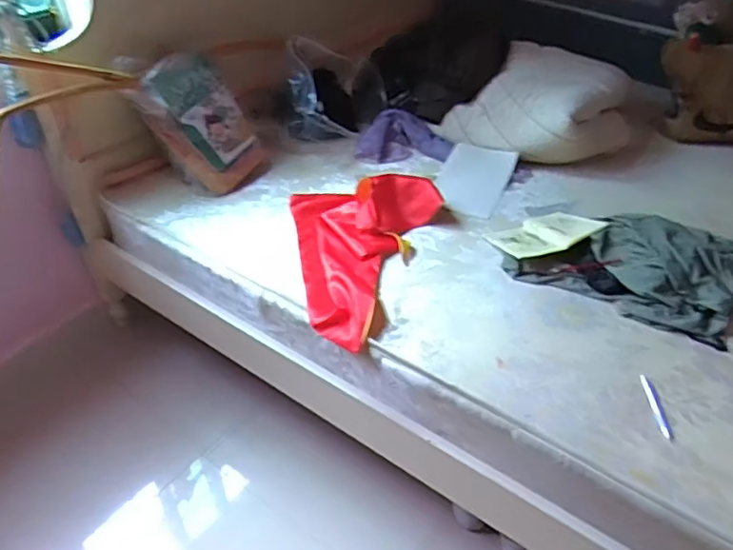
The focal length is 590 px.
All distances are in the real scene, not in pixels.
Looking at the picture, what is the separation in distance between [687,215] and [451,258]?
572 millimetres

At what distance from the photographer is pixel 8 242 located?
1.619 metres

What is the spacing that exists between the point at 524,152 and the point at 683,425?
85.9cm

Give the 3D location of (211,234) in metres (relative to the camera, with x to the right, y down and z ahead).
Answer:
(-0.384, -0.100, 1.471)

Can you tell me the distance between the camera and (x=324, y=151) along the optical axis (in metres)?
1.733

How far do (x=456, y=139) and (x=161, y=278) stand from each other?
2.988 ft

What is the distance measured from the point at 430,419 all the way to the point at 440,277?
0.333 metres

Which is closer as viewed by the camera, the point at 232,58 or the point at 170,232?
the point at 170,232

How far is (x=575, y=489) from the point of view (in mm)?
1017

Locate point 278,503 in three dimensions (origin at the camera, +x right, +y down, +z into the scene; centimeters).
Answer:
(-22.4, 58.2, 150.6)

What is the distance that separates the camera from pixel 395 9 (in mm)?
1901

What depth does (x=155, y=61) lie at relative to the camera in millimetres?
1532

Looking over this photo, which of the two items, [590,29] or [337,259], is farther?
[590,29]

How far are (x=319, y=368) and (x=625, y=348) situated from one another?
65.1 cm

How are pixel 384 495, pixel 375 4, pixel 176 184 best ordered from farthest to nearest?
pixel 375 4
pixel 176 184
pixel 384 495

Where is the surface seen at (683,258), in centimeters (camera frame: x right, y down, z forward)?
(66.7, -3.5, 124.6)

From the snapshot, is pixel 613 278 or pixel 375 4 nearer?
pixel 613 278

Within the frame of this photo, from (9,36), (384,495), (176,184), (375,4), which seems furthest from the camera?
(375,4)

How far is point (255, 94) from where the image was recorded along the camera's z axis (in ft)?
5.931

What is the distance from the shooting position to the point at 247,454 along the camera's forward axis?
5.358 ft

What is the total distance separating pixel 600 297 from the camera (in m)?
1.286

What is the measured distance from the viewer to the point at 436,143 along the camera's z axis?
1.723 metres

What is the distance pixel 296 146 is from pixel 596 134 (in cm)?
84.9
